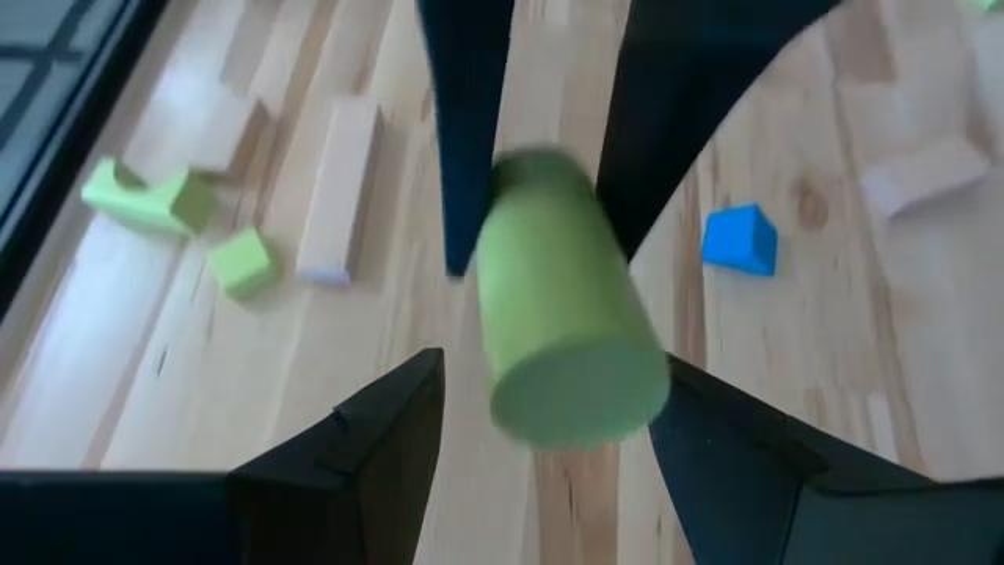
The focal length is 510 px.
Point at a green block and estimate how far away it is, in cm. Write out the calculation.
Position in the image: (245, 267)
Edge pixels: (229, 240), (258, 289)
Apparent span = sqrt((258 - 229)**2 + (289 - 240)**2) = 57 px
Physical span ~ 3.3 cm
Depth = focal length * physical span / apparent span = 510 * 3.3 / 57 = 29.5 cm
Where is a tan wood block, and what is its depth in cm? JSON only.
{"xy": [330, 245], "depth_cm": 30.3}
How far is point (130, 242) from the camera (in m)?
0.318
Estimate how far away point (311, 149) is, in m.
0.340
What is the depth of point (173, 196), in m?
0.296
